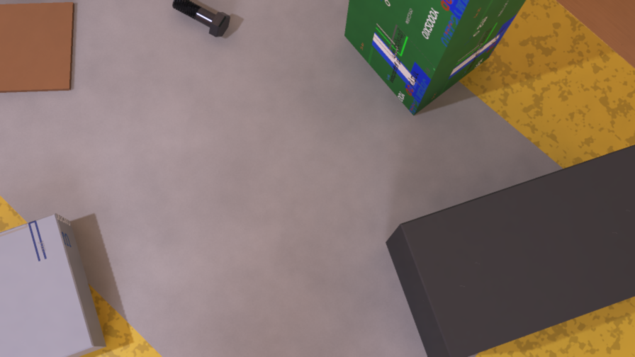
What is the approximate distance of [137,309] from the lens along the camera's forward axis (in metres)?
0.42

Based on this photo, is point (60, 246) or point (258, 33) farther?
point (258, 33)

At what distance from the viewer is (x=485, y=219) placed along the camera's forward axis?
1.221 feet

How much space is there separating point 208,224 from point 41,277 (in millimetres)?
102

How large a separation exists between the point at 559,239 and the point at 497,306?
0.166 feet

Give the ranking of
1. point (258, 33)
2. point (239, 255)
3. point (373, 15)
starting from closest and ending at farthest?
point (373, 15), point (239, 255), point (258, 33)

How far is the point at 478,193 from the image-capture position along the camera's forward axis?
0.45 meters

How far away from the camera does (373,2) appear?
394 mm

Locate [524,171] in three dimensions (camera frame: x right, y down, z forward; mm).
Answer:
(135, -5, 450)

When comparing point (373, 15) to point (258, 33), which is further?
point (258, 33)

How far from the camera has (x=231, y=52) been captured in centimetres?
46.6

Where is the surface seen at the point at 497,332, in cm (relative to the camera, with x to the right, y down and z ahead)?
(9.3, 8.0, 35.8)

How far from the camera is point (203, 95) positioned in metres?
0.46

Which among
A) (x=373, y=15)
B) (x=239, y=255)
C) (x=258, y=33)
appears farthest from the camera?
(x=258, y=33)

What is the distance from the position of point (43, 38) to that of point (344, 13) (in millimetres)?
202

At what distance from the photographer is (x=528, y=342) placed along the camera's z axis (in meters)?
0.42

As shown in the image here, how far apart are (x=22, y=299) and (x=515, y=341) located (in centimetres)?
29.4

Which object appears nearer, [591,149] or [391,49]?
[391,49]

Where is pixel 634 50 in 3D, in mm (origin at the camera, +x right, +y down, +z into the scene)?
(415, -167, 904)

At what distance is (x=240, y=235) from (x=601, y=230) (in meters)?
0.21

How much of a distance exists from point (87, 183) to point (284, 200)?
4.98 inches

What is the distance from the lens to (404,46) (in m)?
0.40

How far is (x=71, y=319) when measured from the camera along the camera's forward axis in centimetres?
39.5
